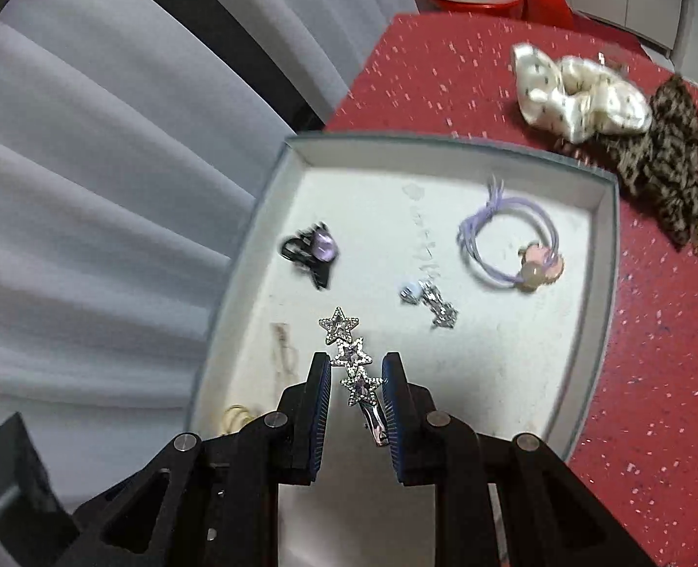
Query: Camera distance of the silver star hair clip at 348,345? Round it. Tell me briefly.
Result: Approximately 14 centimeters.
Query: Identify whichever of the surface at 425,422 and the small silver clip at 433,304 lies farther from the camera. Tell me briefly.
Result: Looks like the small silver clip at 433,304.
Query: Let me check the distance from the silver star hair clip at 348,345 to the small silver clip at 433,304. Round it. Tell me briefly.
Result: About 5 centimeters, straight-line.
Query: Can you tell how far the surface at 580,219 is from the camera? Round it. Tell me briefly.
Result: I'd say 13 centimeters.
